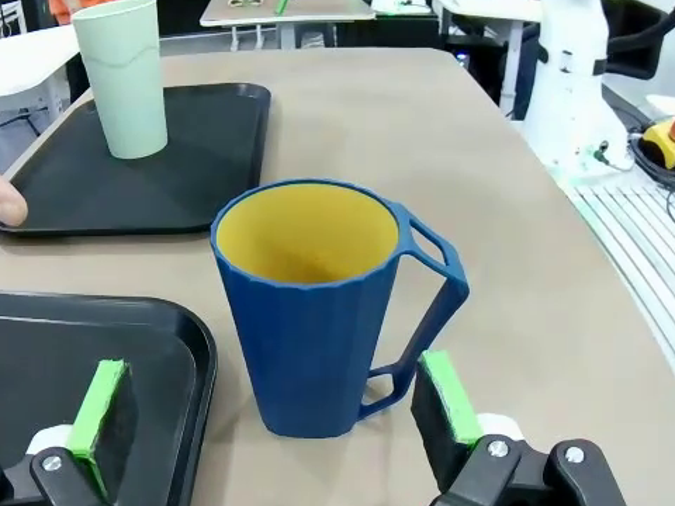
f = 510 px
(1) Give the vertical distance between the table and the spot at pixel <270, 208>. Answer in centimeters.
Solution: approximately 10.6 centimetres
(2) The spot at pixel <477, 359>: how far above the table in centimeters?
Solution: approximately 0.0 centimetres
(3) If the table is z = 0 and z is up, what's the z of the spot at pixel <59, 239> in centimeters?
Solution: approximately 0.0 centimetres
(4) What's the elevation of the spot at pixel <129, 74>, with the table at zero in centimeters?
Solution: approximately 9.7 centimetres
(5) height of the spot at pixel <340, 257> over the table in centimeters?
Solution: approximately 7.7 centimetres
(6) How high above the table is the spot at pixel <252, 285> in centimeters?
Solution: approximately 11.4 centimetres
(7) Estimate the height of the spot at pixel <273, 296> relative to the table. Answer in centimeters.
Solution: approximately 11.1 centimetres
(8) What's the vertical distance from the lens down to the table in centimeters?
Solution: approximately 23.3 centimetres
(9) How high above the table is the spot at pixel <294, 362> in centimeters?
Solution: approximately 7.3 centimetres
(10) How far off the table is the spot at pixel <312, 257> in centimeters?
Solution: approximately 7.5 centimetres
